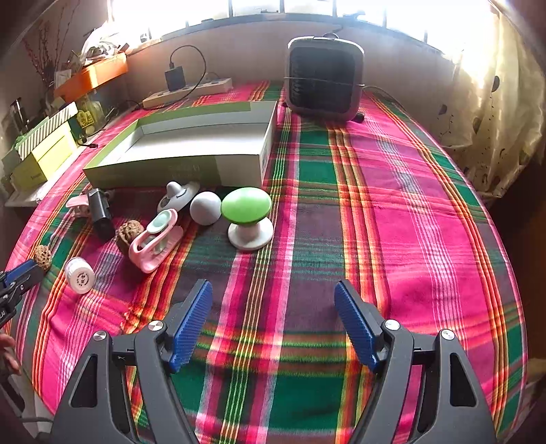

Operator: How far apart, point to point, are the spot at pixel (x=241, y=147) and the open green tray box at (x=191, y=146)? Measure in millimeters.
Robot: Straight line: 71 mm.
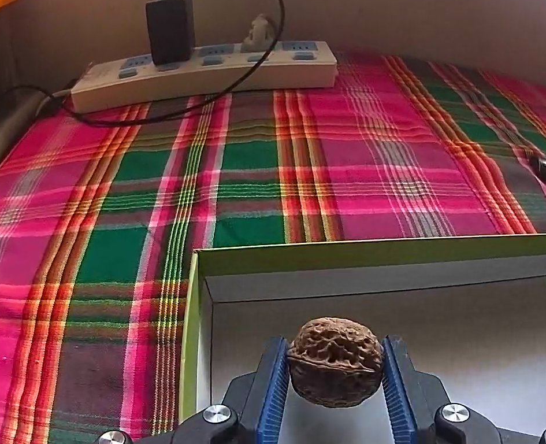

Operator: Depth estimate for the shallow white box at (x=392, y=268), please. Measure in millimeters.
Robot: I'd say 142 mm.
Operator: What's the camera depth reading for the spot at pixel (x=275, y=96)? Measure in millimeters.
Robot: Around 298 mm.
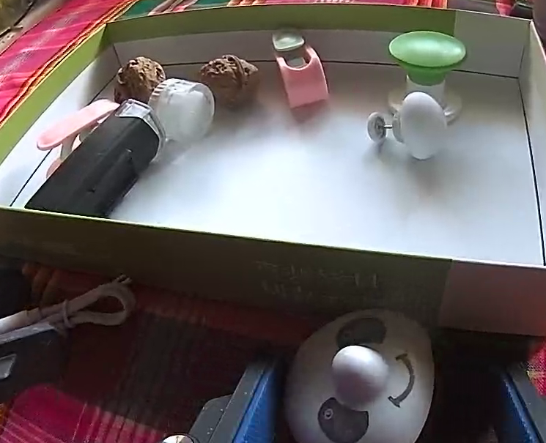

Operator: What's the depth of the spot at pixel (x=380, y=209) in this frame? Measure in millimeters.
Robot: Around 159 mm.
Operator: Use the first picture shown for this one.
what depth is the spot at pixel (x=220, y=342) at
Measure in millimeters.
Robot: The camera is 107 mm from the spot at pixel (x=220, y=342).
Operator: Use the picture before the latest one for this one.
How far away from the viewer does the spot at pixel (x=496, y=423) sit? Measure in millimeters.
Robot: That's 106 mm.
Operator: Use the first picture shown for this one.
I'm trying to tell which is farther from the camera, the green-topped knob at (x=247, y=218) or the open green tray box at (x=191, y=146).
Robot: Farther: the open green tray box
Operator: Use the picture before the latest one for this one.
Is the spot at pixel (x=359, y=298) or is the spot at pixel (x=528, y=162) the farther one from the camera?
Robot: I think the spot at pixel (x=528, y=162).
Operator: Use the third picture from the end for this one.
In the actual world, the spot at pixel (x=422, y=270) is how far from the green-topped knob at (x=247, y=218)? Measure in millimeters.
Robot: I'd say 135 mm.
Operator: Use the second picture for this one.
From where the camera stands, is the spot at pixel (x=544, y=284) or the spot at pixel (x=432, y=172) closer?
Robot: The spot at pixel (x=544, y=284) is nearer.
